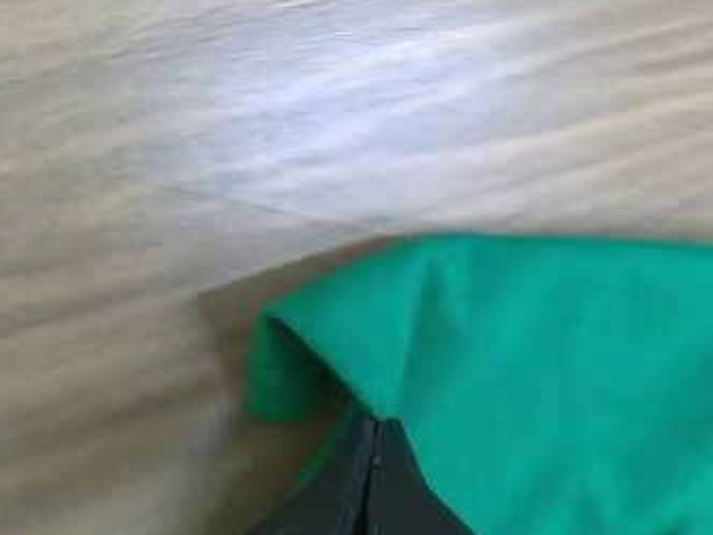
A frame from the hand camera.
Operator: Need depth of the surface at (572, 299) from the camera. In mm, please. Format: JSON
Robot: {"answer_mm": 200}
Operator: Let me know the depth of the surface at (20, 280). In mm, please. Format: JSON
Robot: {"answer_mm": 153}
Operator: Measure the surface at (20, 280) to the surface at (361, 24), straight line. In mm, please. Format: JSON
Robot: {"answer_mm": 82}
Operator: From the camera, how far is the surface at (361, 24), in mm? Format: JSON
Robot: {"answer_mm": 173}
Operator: Report the point-to-point distance between the surface at (286, 196) and the surface at (179, 114). In mm, please. Format: JSON
Robot: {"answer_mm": 26}
Operator: Compute the depth of the surface at (323, 164) in camera coordinates. In mm, please. Format: JSON
Robot: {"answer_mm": 173}
Operator: Along the viewing direction, how far away is the surface at (286, 196), in mm? Format: JSON
Robot: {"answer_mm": 171}
Operator: How far from the camera would you say the surface at (239, 145) is, in mm? Format: JSON
Robot: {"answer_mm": 166}
